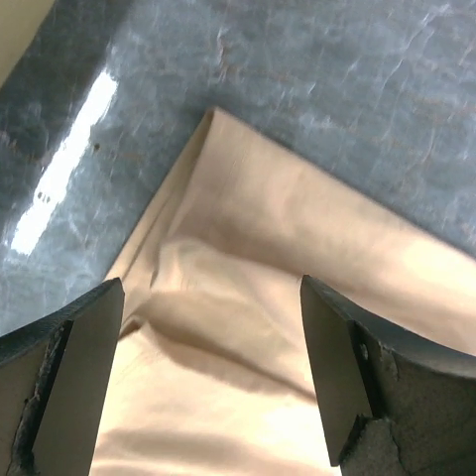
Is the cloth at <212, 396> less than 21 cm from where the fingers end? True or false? True
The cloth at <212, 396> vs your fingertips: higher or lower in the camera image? Lower
